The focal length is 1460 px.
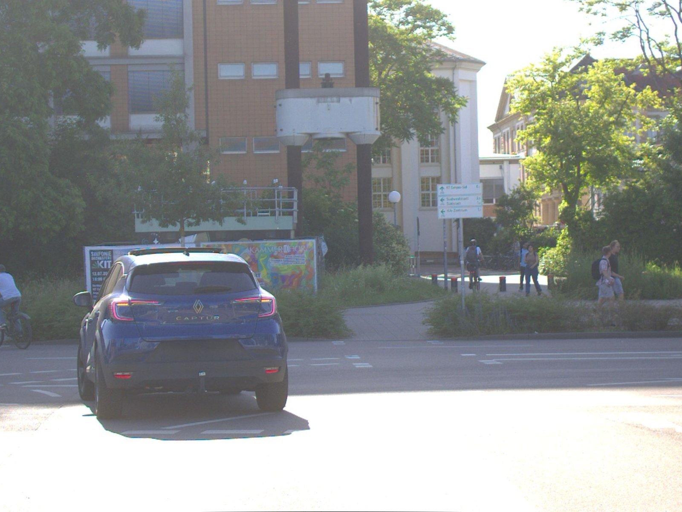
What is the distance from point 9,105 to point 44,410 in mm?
31579

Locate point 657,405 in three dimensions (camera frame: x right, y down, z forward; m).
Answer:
(3.01, 1.41, 13.90)

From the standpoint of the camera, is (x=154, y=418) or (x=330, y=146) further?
(x=330, y=146)

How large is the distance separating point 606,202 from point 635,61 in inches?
365

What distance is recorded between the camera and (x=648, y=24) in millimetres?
63437

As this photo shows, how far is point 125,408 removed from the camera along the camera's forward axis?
13108mm

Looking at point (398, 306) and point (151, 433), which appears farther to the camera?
point (398, 306)

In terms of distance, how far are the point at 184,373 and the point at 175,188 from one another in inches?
815

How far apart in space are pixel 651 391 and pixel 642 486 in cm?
697

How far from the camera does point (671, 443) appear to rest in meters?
11.1

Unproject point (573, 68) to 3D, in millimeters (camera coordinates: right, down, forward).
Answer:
(11176, -8942, 70179)

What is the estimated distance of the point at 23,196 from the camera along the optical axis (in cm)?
4525

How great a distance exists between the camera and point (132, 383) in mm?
12738

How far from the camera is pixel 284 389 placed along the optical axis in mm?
13396

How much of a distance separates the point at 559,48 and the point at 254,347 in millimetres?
60728

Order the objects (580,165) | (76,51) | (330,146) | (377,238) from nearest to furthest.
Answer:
(76,51) → (377,238) → (330,146) → (580,165)

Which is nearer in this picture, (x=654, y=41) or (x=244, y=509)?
(x=244, y=509)

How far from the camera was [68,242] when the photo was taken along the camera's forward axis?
50599 mm

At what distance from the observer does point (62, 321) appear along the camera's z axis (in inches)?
1320

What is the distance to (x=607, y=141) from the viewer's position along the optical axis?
6782 cm

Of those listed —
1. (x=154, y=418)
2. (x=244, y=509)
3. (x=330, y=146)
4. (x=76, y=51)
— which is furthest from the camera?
(x=330, y=146)

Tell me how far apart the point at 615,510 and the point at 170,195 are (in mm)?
26208

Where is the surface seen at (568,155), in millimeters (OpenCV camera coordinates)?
(10867, -4743, 69875)
